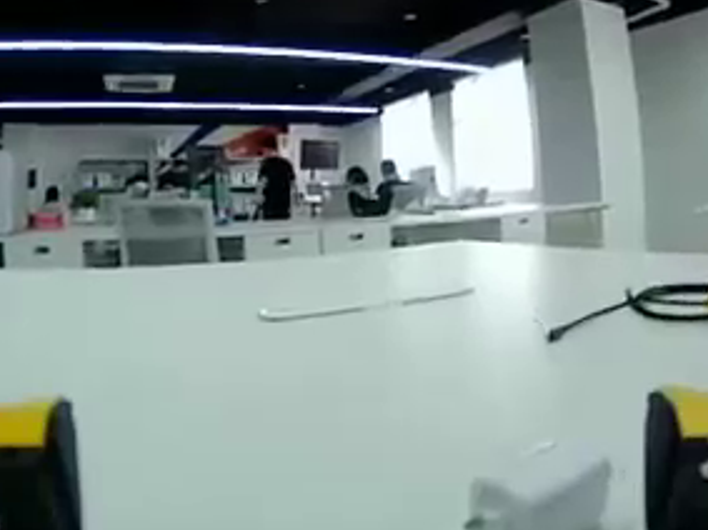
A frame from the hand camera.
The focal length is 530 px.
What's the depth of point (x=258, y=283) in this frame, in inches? about 36 inches
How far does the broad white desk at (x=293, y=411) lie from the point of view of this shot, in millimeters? about 354 millimeters
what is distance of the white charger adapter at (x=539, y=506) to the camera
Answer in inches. about 6 inches
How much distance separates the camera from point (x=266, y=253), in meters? about 2.71 meters
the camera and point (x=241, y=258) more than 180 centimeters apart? yes
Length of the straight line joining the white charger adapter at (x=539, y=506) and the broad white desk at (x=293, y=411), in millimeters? about 219 millimeters
